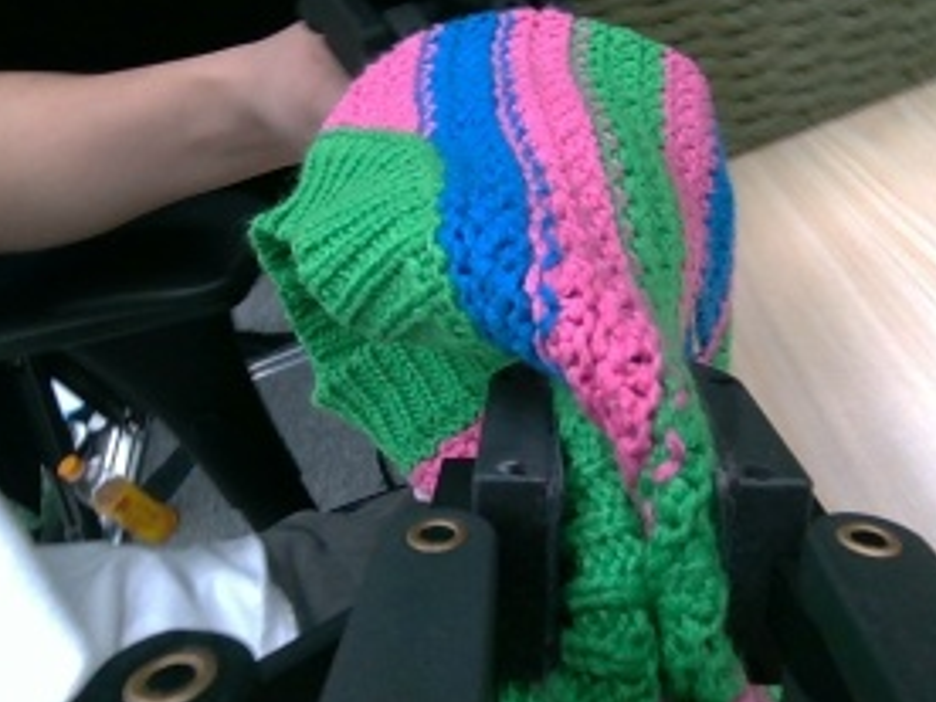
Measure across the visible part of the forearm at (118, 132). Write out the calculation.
Actual span ~ 6.8 cm
Endpoints: (109, 71), (132, 215)
Span in the image = sqrt((132 - 109)**2 + (215 - 71)**2) = 146 px
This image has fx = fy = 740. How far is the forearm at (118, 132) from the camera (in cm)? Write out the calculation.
Distance = focal length * actual span / span in the image = 740 * 6.8 / 146 = 34.5 cm
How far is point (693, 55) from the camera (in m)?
0.336
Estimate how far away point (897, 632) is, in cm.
6.0
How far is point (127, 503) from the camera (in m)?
1.143
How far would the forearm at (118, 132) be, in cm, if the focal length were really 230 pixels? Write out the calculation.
Distance = focal length * actual span / span in the image = 230 * 6.8 / 146 = 10.7 cm
